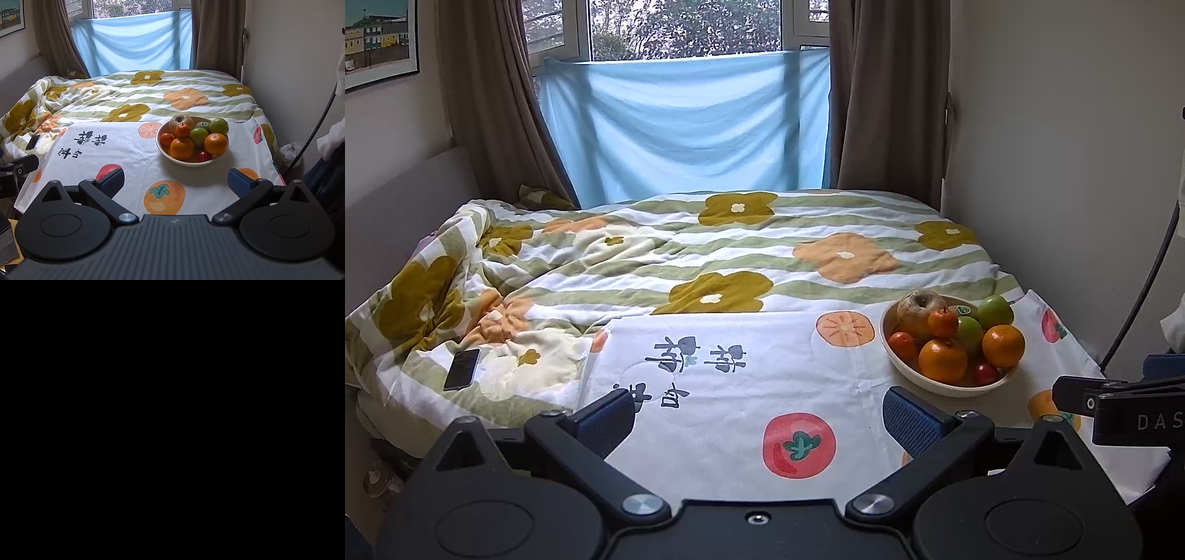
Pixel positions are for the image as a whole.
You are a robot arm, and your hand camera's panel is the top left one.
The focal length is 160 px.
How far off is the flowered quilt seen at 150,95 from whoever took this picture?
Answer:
Roughly 108 centimetres
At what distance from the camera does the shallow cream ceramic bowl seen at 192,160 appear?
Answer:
Roughly 42 centimetres
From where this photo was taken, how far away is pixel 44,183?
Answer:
Roughly 36 centimetres
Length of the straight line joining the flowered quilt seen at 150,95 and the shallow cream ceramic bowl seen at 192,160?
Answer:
Roughly 78 centimetres
